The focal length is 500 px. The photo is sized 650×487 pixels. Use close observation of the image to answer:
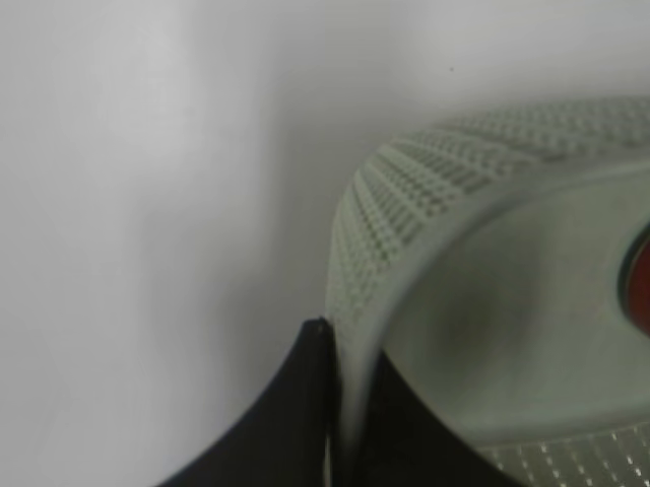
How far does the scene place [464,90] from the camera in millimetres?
190

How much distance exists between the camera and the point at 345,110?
185 millimetres

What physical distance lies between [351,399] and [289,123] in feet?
0.39

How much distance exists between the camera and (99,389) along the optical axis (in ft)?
0.68

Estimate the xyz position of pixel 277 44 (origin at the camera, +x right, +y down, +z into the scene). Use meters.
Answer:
(-0.018, -0.065, 0.174)

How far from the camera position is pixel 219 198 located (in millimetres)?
189

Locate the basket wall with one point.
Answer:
[406,203]

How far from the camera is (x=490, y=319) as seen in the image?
17.9 centimetres

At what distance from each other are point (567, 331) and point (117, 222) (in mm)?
171

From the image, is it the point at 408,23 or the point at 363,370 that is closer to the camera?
the point at 363,370

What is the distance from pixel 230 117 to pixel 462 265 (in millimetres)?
98

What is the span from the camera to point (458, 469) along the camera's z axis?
6.4 cm

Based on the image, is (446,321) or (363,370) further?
(446,321)

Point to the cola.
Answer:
[639, 289]

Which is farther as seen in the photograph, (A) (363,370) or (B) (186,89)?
(B) (186,89)

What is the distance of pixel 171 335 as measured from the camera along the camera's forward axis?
205mm

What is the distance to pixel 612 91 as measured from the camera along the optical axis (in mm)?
199

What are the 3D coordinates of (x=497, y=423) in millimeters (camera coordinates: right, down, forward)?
(64, 74, 191)
